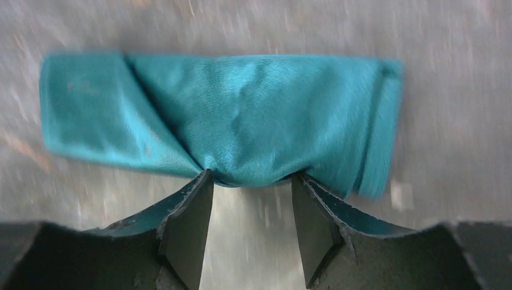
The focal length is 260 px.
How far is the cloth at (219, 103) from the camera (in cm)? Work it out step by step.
Real size ≈ 7.6 cm
Edges: (215, 178), (222, 57)
Size in pixels = √((222 − 215)² + (178 − 57)²) = 121 px
Distance = focal length × real size ÷ size in pixels = 260 × 7.6 ÷ 121 = 16.3 cm
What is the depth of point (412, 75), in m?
0.139
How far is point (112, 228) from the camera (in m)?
0.070
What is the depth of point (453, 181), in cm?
13.1
